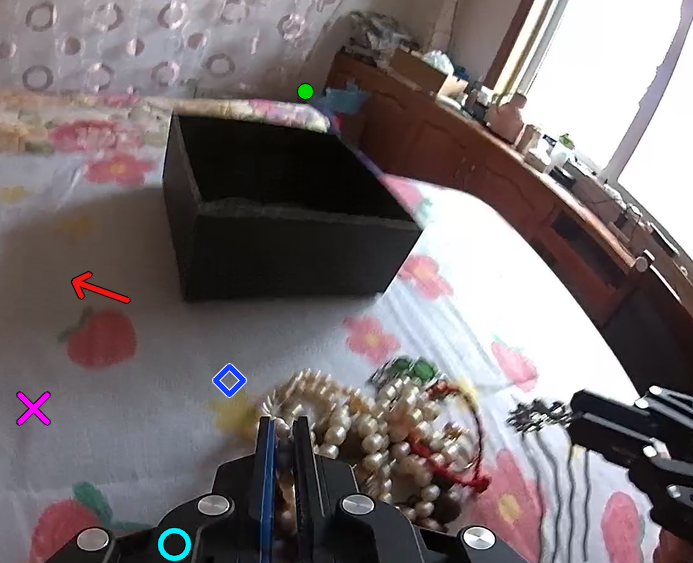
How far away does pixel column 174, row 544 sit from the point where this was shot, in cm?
5.5 cm
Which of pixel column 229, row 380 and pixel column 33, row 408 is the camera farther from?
pixel column 229, row 380
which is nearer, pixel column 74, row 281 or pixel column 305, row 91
pixel column 74, row 281
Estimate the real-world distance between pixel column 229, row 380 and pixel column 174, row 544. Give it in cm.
10.9 cm
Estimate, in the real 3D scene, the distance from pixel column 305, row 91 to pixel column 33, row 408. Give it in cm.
231.9 cm
